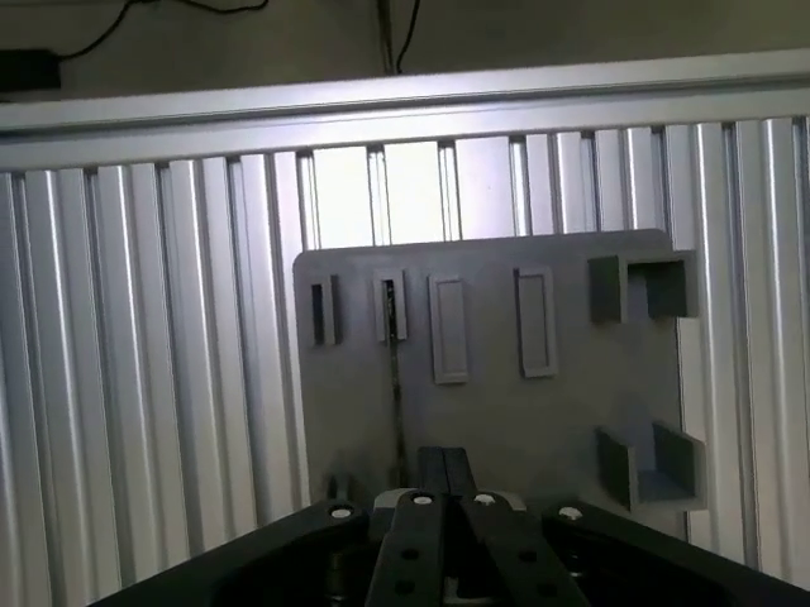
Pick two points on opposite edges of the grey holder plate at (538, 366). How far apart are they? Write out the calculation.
Real size ≈ 20.8 cm
Edges: (303, 401), (678, 381)
Size in pixels = √((678 − 303)² + (401 − 381)²) = 376 px
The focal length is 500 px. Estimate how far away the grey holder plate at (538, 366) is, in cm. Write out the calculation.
Distance = focal length × real size / size in pixels = 500 × 20.8 / 376 = 27.7 cm
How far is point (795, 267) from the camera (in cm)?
28.2
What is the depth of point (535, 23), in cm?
110.4
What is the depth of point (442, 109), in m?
0.281
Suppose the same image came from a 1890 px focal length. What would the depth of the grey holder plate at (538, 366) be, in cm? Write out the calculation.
Distance = focal length × real size / size in pixels = 1890 × 20.8 / 376 = 104.6 cm
